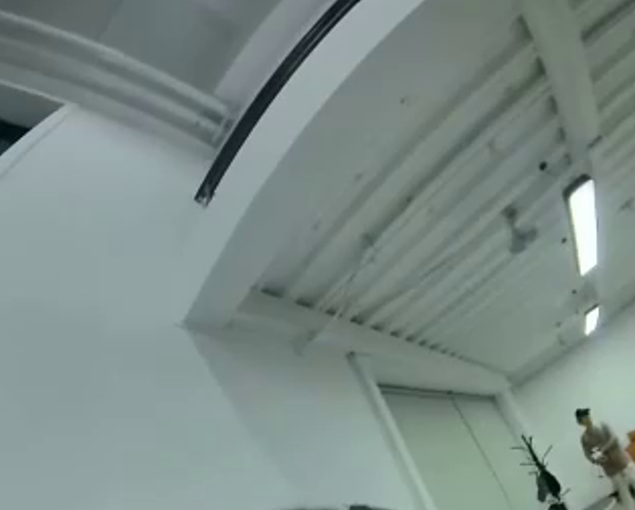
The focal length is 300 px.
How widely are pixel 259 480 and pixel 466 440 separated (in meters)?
2.66

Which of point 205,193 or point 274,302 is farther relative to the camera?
point 205,193

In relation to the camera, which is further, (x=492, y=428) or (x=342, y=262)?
(x=492, y=428)

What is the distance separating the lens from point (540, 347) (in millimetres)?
4051

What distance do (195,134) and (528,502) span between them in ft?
18.49

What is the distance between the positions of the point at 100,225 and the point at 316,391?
4.756ft

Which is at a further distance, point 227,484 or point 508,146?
point 508,146

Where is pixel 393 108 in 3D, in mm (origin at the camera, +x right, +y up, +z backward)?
(248, 520, -1064)

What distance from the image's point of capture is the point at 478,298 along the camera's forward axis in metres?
2.51

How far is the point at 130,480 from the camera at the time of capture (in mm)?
673

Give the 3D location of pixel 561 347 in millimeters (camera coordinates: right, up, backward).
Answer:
(4146, -1302, -4093)

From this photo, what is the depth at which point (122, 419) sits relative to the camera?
0.82 metres

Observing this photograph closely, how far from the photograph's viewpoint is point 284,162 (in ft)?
3.49

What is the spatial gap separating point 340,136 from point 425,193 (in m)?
0.73

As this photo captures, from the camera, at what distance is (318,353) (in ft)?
6.00

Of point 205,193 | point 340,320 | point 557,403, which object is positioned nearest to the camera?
point 340,320

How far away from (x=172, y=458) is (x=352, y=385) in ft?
4.01

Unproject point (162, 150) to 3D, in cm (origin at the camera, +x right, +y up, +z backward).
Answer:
(-138.2, 99.2, -275.9)

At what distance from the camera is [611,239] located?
250.0 cm

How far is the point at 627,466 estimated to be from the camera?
1.91 metres

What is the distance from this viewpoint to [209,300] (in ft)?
4.26

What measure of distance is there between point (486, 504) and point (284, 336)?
241.1 cm

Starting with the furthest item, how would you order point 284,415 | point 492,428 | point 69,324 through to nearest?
point 492,428
point 284,415
point 69,324
